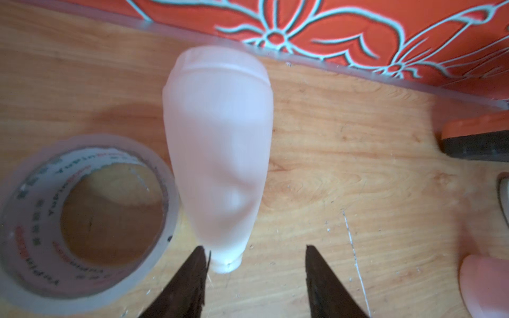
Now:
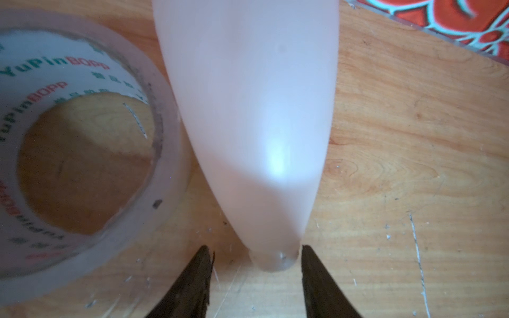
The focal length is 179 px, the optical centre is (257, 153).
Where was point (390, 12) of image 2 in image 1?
[321, 59]
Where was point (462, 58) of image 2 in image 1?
[373, 88]
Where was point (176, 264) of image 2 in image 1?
hidden
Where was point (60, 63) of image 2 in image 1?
[91, 157]
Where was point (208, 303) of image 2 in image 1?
[204, 298]
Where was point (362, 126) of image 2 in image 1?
[303, 153]
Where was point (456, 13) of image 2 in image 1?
[365, 56]
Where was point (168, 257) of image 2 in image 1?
[174, 272]
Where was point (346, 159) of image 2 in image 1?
[294, 180]
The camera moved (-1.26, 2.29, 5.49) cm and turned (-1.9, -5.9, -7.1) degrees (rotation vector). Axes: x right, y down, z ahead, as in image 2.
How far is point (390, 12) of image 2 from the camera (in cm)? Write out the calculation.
In image 1: (321, 59)
Lens distortion: small, but non-square pixels can throw off triangulation
Depth by eye ≈ 21.3 cm
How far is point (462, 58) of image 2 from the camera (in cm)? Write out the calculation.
In image 1: (373, 88)
Lens distortion: small
With the camera's turn undone = (373, 88) rotated by (1.9, 5.9, 7.1) degrees = (411, 93)
Parallax in x = 411 - 462 = -51 px
Pixels from centre = 411 - 257 = 154 px
Depth = (focal length * move right - pixels from centre * move ahead) / parallax = (179 * (-1.26) - 154 * 5.49) / (-51) = (-225.54 - 845.46) / (-51) = -1071 / (-51) = 21.0 cm
